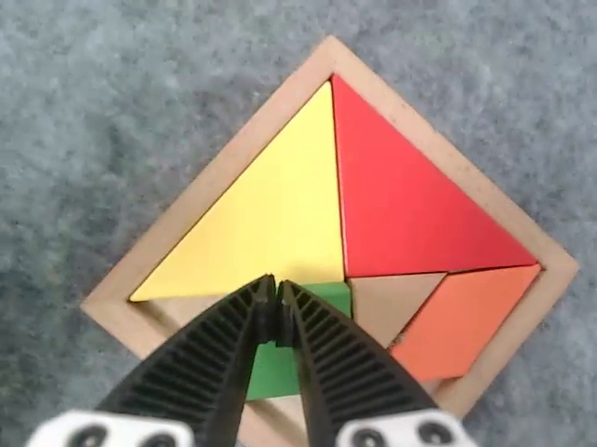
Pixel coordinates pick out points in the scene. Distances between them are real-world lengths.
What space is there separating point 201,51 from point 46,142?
61 mm

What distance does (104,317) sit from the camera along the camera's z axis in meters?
0.136

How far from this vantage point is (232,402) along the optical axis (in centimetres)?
9.4

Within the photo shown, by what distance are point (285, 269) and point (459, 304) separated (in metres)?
0.061

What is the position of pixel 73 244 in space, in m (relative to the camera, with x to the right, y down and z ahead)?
(-0.074, 0.009, 0.143)

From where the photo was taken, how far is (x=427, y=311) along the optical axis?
0.145m

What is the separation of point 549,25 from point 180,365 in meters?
0.176

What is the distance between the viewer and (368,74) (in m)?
0.146

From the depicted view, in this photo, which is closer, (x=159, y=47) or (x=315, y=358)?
(x=315, y=358)

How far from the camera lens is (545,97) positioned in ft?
0.527

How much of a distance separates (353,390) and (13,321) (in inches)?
4.65

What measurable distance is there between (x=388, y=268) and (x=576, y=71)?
0.353 feet

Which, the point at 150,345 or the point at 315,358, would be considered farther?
the point at 150,345

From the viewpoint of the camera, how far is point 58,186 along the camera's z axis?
14.3 cm

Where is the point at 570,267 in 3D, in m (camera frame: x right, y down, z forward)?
(0.098, 0.017, 0.151)

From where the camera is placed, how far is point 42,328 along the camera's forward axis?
0.464 feet

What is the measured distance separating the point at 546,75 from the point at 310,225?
108 millimetres

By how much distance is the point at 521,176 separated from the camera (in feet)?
0.521

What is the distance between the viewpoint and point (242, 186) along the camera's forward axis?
141 mm

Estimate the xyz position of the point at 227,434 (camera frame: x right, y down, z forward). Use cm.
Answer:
(-1.4, 4.5, 8.8)

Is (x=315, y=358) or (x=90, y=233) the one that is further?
(x=90, y=233)
